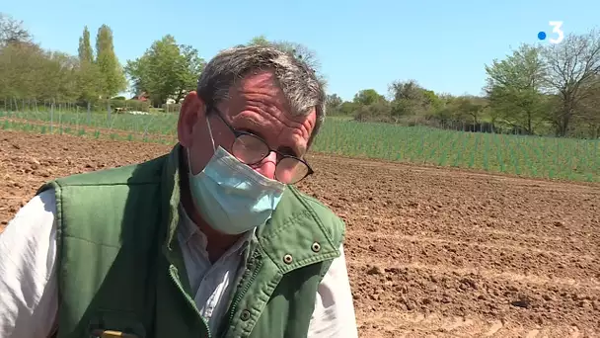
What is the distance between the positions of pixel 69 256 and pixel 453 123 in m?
44.1

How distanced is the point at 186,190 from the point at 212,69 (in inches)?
14.0

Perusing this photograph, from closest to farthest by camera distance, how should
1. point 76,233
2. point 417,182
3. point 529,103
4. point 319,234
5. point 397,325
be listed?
1. point 76,233
2. point 319,234
3. point 397,325
4. point 417,182
5. point 529,103

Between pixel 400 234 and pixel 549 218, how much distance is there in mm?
3886

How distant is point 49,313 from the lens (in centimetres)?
127

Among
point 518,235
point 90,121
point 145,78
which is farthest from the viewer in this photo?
point 145,78

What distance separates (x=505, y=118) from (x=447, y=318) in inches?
1694

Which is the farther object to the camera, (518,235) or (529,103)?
(529,103)

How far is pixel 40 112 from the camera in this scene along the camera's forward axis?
87.0 ft

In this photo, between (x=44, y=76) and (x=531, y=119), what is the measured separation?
36453mm

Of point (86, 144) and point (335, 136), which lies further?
point (335, 136)

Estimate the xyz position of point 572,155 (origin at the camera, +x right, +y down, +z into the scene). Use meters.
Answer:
(11.51, -0.56, 23.03)

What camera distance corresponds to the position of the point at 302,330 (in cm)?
150

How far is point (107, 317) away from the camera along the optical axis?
1.28 metres

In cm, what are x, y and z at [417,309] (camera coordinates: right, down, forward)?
(115, 137, 531)

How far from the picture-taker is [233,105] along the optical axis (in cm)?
155

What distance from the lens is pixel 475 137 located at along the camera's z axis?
1064 inches

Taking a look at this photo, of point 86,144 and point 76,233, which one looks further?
point 86,144

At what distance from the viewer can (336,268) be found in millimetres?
1596

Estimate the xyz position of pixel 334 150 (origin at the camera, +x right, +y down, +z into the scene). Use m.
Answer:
(1.38, -0.74, 22.16)

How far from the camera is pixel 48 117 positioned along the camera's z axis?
23.3 meters

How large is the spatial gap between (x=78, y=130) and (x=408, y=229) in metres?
13.4

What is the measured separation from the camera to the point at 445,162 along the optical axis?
20.6 m
